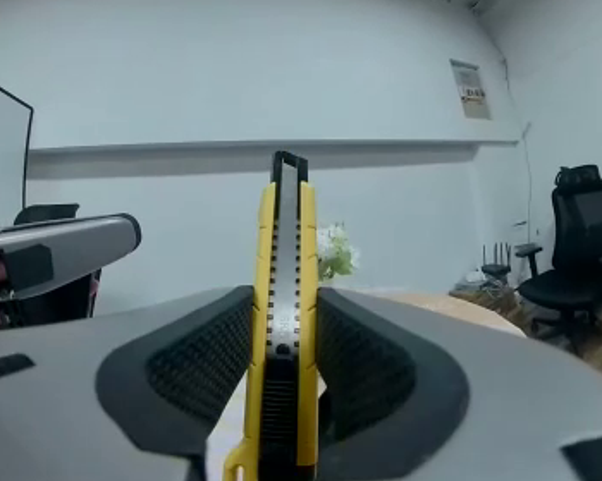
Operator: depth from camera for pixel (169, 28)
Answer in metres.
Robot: Close to 1.08 m.
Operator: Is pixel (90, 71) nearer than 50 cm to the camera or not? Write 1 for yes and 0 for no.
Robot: 0
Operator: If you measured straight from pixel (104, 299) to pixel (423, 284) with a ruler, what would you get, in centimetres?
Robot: It comes to 206 cm.
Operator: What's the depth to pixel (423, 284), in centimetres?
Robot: It's roughly 187 cm from the lens.
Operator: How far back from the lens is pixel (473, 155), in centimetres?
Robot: It's about 196 cm away.
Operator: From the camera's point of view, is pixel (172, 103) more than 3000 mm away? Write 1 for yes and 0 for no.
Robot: 0
